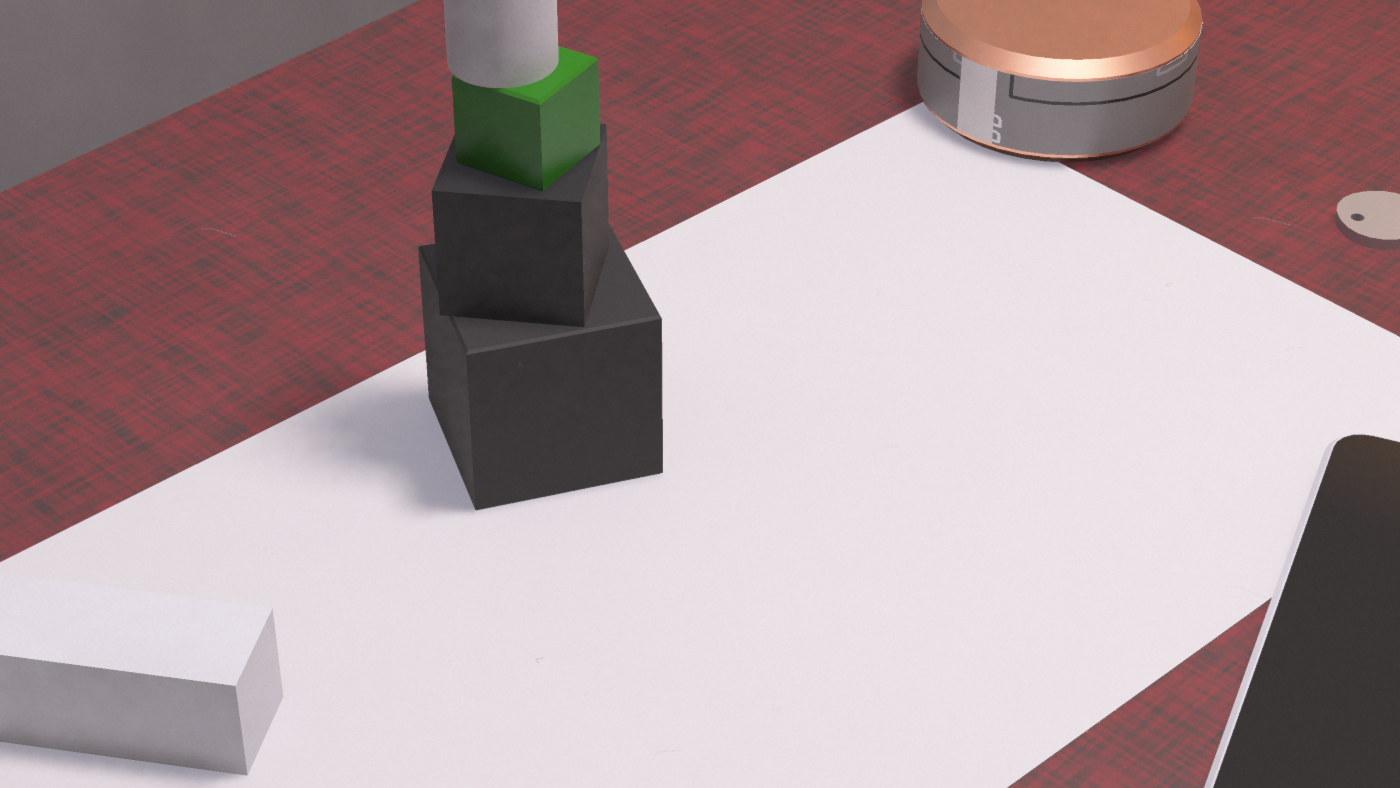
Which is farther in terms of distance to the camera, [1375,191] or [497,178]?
[1375,191]

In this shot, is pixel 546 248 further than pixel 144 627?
Yes

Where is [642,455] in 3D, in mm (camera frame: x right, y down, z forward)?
(-14, 16, 680)

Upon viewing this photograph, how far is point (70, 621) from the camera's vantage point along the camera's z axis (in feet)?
1.967

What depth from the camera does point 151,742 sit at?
598 millimetres

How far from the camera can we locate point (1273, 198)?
2.602 feet

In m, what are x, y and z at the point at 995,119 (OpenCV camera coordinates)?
(0.088, -0.082, 0.801)

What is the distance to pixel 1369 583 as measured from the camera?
640 mm

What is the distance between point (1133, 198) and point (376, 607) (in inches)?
10.83

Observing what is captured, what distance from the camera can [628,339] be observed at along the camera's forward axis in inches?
25.88

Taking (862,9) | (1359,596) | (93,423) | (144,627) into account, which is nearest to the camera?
(144,627)

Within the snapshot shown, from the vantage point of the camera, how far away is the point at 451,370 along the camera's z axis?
26.32 inches

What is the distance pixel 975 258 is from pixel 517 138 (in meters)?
0.184

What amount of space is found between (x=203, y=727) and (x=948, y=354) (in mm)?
238

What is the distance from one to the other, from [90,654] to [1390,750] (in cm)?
28.7

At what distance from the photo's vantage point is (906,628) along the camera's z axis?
63.9 cm

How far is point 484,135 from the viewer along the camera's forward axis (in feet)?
2.082
